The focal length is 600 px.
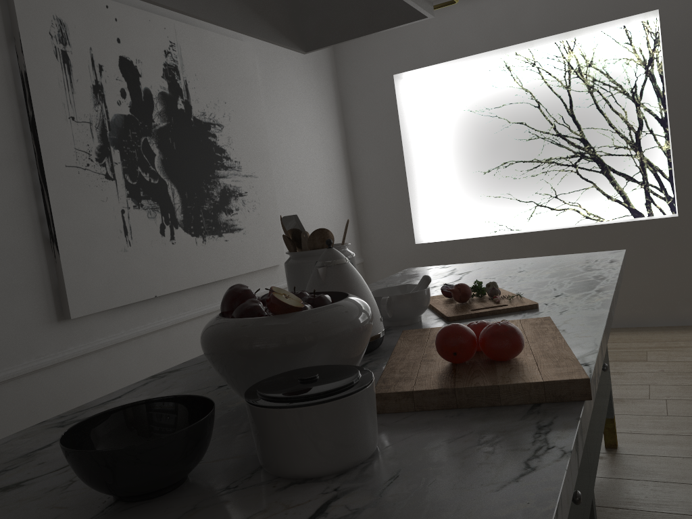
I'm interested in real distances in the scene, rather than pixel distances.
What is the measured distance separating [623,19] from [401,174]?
1.75m

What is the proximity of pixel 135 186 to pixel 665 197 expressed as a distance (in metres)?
3.43

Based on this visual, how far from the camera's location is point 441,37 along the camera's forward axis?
13.8ft

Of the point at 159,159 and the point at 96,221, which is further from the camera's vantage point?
the point at 159,159

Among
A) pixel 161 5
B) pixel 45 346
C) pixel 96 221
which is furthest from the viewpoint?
pixel 96 221

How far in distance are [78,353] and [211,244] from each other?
0.92m

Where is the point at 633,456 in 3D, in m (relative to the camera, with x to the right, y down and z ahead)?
(1.03, 0.70, 2.14)

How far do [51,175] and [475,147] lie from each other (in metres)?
3.20

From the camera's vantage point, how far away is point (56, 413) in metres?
2.26

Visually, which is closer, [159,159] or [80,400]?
[80,400]

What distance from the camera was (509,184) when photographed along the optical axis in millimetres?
4545

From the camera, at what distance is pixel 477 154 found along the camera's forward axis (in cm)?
462

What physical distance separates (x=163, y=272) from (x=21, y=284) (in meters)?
0.67

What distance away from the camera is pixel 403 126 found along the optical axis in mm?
4496

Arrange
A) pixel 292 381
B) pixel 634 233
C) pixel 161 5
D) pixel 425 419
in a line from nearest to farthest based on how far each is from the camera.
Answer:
pixel 292 381, pixel 425 419, pixel 161 5, pixel 634 233

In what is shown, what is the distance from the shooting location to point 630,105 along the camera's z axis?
162 inches

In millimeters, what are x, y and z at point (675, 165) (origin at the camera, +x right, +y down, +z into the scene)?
(2026, -580, 3686)

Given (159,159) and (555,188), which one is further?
(555,188)

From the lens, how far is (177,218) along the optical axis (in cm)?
287

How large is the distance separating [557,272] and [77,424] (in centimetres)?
155

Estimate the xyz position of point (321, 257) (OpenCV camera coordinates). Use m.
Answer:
(-0.05, 0.00, 1.22)

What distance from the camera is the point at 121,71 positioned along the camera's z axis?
104 inches

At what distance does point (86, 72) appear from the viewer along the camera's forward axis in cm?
247
